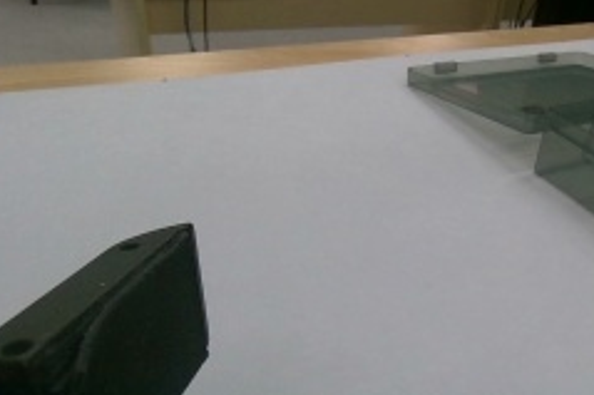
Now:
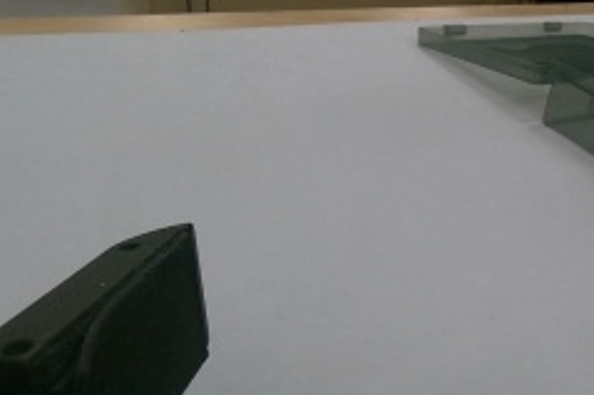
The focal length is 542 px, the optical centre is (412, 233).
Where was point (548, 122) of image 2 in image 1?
[539, 172]
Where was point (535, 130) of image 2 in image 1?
[526, 181]
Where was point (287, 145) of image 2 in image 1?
[266, 211]
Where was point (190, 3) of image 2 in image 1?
[188, 25]
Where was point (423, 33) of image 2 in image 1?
[413, 73]
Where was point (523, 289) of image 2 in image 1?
[509, 377]
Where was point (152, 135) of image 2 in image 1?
[127, 205]
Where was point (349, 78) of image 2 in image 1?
[335, 127]
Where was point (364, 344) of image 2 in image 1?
out of view
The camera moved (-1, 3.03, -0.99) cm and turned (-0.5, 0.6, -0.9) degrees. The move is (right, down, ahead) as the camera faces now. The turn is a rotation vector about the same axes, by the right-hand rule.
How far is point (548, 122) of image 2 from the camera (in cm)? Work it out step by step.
In image 1: (539, 172)
Lens distortion: small
Corrected for the turn = (539, 172) rotated by (0.5, -0.6, 0.9) degrees = (534, 169)
Parallax in y = 169 − 122 = 47 px
Pixels from centre = 169 − 233 = -64 px
Depth = (focal length × move down − pixels from centre × move ahead) / parallax = (542 × 3.03 − (-64) × (-0.99)) / 47 = (1642.26 − 63.36) / 47 = 1578.9 / 47 = 33.6 cm
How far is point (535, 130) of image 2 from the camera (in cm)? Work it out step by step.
In image 1: (526, 181)
Lens distortion: small
Corrected for the turn = (526, 181) rotated by (0.5, -0.6, 0.9) degrees = (521, 178)
Parallax in y = 178 − 130 = 48 px
Pixels from centre = 178 − 233 = -55 px
Depth = (focal length × move down − pixels from centre × move ahead) / parallax = (542 × 3.03 − (-55) × (-0.99)) / 48 = (1642.26 − 54.45) / 48 = 1587.81 / 48 = 33.1 cm
